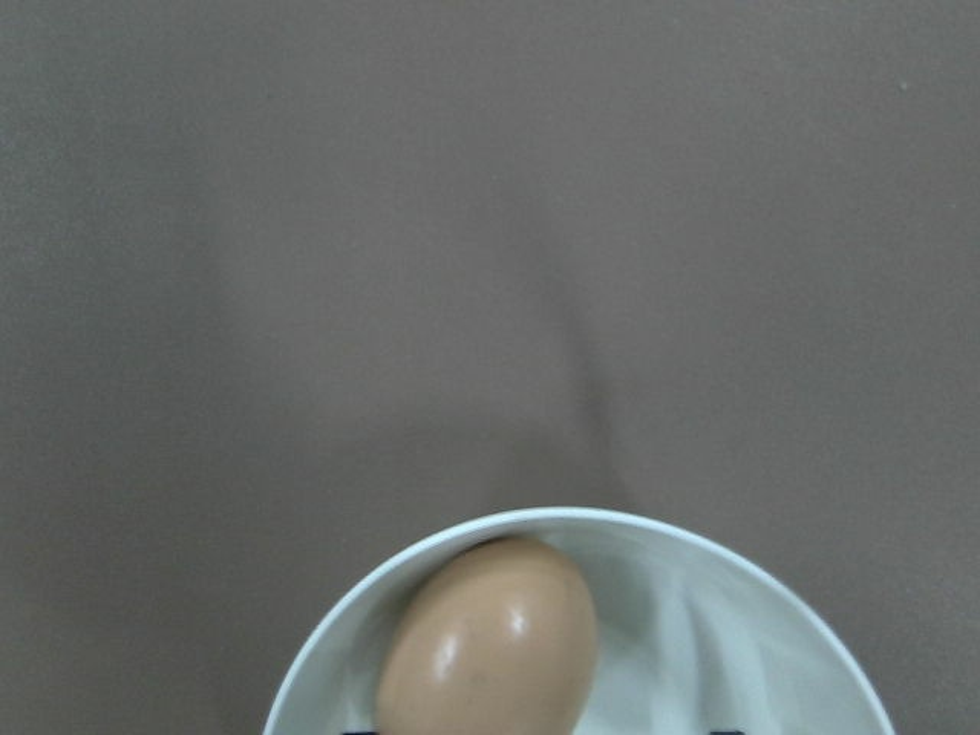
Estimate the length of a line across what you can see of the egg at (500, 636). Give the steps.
Real span ≈ 4.2 cm
Endpoints: (394, 636), (596, 636)
Span in pixels = 596 - 394 = 202 px
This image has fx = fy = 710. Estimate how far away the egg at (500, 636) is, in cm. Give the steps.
Distance = focal length * real span / span in pixels = 710 * 4.2 / 202 = 14.8 cm
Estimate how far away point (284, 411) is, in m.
0.187
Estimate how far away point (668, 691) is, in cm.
16.9
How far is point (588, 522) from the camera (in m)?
0.160
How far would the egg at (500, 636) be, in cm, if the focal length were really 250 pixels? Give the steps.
Distance = focal length * real span / span in pixels = 250 * 4.2 / 202 = 5.2 cm
